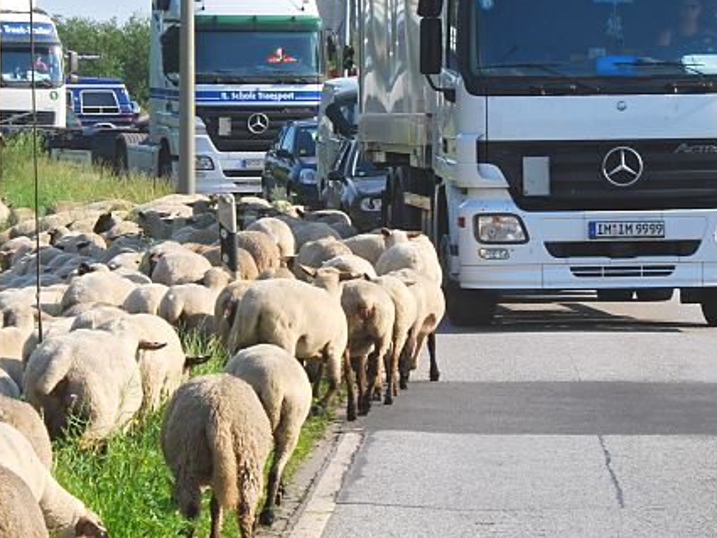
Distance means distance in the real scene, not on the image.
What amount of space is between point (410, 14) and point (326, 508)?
35.1 feet

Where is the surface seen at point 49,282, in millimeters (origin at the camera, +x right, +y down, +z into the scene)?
(-2597, 114, 17254)

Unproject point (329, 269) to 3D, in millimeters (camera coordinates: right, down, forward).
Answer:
(-183, 0, 13106)

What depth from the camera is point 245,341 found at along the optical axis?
1139cm

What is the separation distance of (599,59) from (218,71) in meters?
17.2

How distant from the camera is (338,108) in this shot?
31.2 m

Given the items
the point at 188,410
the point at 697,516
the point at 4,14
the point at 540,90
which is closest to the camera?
the point at 188,410

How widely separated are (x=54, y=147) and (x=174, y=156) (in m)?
8.53

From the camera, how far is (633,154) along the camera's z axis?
17016mm

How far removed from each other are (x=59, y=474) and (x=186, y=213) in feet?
47.0

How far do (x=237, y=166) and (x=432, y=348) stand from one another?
20075 millimetres

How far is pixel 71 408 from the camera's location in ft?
31.0

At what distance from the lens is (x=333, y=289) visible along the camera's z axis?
12531mm

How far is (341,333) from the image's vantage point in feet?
38.9

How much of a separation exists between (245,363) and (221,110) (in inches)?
976

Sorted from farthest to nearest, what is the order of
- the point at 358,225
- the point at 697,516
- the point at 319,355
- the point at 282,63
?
1. the point at 282,63
2. the point at 358,225
3. the point at 319,355
4. the point at 697,516

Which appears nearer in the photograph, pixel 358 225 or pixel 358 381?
pixel 358 381

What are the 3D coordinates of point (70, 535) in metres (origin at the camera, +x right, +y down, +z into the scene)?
(-0.97, 0.89, 6.91)

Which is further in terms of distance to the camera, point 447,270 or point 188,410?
point 447,270

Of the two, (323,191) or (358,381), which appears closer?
(358,381)

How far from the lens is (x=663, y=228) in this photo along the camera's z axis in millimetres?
17210

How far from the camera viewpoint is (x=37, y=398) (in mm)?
9468

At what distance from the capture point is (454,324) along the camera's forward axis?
18.8 metres
